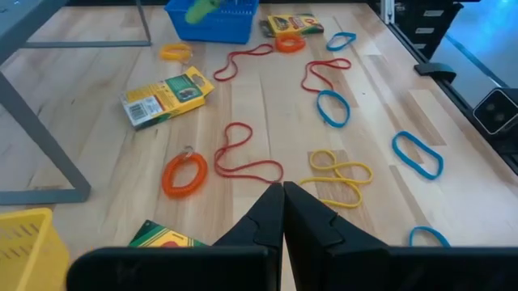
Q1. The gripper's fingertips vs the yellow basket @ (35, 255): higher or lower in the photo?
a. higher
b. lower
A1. a. higher

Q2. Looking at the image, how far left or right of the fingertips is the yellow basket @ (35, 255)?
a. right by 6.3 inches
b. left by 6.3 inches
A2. b. left by 6.3 inches

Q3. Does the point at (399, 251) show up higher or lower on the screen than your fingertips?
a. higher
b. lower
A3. b. lower

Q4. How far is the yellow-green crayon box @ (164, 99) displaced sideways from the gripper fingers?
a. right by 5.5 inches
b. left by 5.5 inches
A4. b. left by 5.5 inches

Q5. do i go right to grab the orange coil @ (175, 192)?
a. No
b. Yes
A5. a. No

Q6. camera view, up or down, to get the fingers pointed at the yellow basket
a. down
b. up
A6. a. down

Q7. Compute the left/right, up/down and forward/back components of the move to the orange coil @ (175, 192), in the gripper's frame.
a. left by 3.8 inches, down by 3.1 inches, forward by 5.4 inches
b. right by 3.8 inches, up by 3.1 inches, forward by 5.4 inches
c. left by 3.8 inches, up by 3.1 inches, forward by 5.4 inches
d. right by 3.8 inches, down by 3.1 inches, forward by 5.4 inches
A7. a. left by 3.8 inches, down by 3.1 inches, forward by 5.4 inches

